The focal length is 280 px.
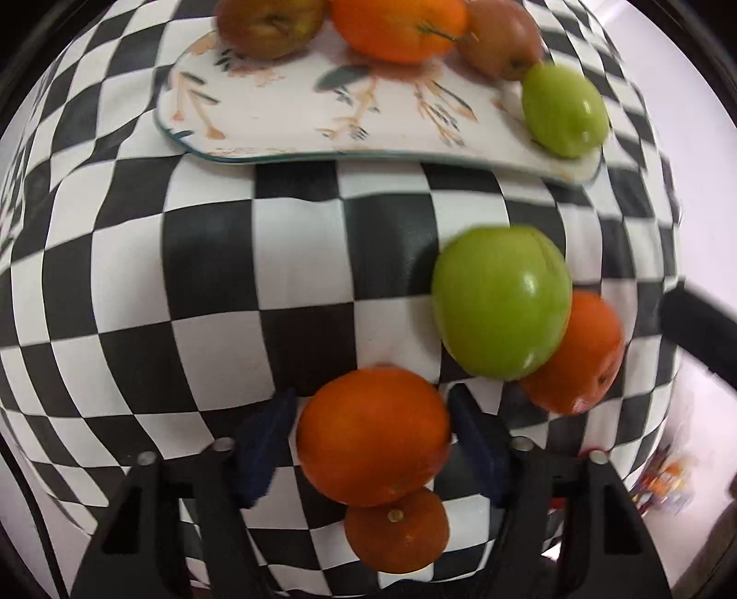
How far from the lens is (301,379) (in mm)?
105

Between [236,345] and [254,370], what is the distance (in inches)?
0.46

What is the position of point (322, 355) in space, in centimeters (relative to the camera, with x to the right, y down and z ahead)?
(-1.8, 1.7, 10.6)

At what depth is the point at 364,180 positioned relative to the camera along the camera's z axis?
0.345ft

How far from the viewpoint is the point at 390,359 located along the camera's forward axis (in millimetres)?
110

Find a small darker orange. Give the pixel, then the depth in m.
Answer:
[397,530], 0.090 m

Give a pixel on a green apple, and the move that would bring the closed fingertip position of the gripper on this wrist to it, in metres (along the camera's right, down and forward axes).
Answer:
[500,302], offset (0.040, -0.038, -0.051)

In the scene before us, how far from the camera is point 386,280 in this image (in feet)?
0.350

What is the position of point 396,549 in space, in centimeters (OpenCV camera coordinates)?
(1.1, 9.8, 8.6)

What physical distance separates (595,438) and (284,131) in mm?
263

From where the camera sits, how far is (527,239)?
0.083 meters

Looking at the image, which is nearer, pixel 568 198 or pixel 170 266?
pixel 170 266

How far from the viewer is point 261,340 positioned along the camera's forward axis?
100 millimetres

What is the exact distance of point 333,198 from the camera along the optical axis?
0.104 m

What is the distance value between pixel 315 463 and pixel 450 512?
0.101 m

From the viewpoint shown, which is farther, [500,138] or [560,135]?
[500,138]

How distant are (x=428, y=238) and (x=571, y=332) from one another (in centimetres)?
7.2

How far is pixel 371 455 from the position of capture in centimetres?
8.1
